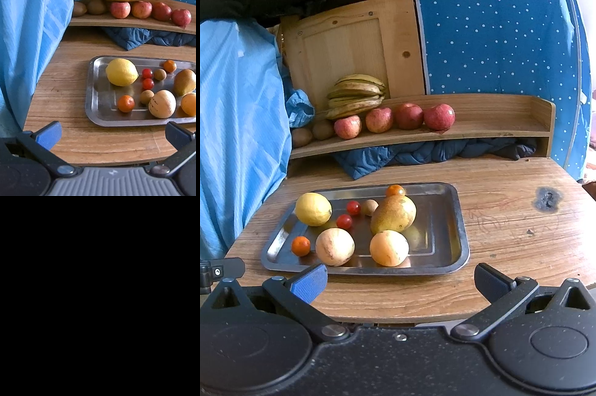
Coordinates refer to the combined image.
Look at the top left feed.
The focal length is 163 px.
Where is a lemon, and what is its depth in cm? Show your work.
Location: (121, 72)
Edges: (115, 58), (127, 86)
Apparent span = √((127 - 115)² + (86 - 58)²) = 30 px
True span ≈ 5.8 cm
Distance = focal length × true span / apparent span = 163 × 5.8 / 30 = 31.5 cm
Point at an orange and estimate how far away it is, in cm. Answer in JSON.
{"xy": [191, 104], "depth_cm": 28.2}
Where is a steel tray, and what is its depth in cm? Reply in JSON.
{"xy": [94, 106], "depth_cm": 29.0}
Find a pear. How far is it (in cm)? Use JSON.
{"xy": [185, 82], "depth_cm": 31.0}
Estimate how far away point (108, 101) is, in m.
0.31
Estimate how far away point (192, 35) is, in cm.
50.9
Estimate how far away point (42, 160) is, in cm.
6.5
